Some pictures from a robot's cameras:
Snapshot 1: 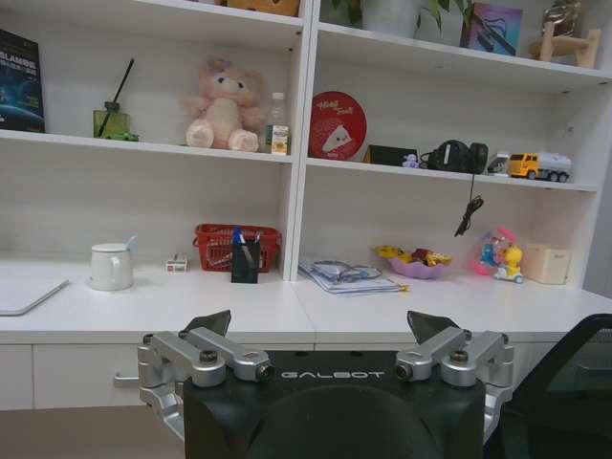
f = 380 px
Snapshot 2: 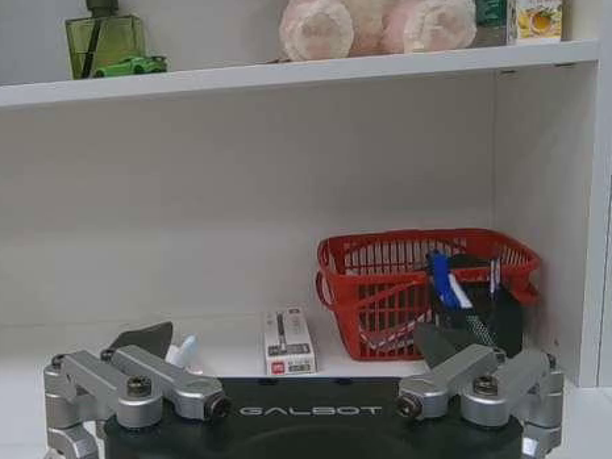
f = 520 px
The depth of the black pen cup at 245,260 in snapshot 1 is 98.7 centimetres.
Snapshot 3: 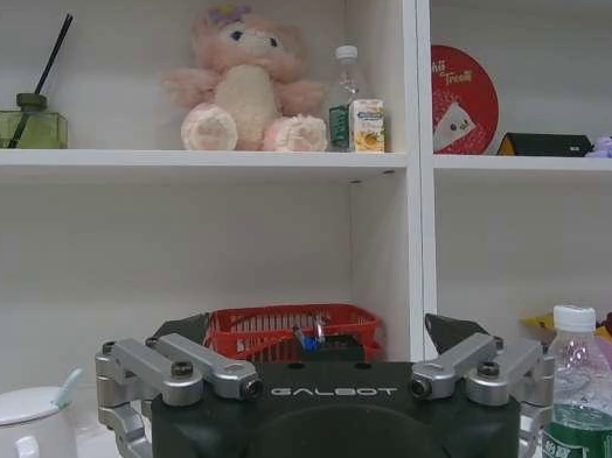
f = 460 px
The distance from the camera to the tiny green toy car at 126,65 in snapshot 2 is 51.6 centimetres.
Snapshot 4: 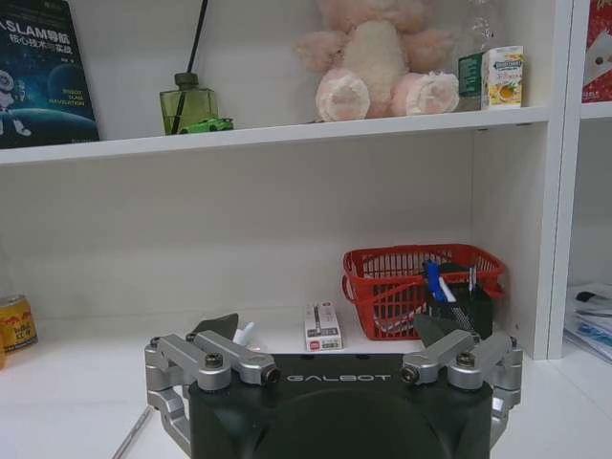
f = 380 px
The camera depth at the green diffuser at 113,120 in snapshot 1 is 108.0 centimetres.
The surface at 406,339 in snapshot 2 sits 62.1 centimetres from the camera.
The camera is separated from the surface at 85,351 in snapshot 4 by 65.5 centimetres.
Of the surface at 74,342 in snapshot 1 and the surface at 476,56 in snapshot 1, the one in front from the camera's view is the surface at 74,342 in snapshot 1.
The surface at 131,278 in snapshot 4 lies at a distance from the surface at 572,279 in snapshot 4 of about 89.3 centimetres.
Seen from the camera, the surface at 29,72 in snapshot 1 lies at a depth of 101.9 centimetres.
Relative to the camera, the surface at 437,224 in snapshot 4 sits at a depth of 73.1 centimetres.
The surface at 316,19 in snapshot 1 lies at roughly 95.0 centimetres from the camera.
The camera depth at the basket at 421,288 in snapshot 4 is 57.2 centimetres.
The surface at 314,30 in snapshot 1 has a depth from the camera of 95.1 centimetres.
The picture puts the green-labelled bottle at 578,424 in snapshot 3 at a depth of 38.5 centimetres.
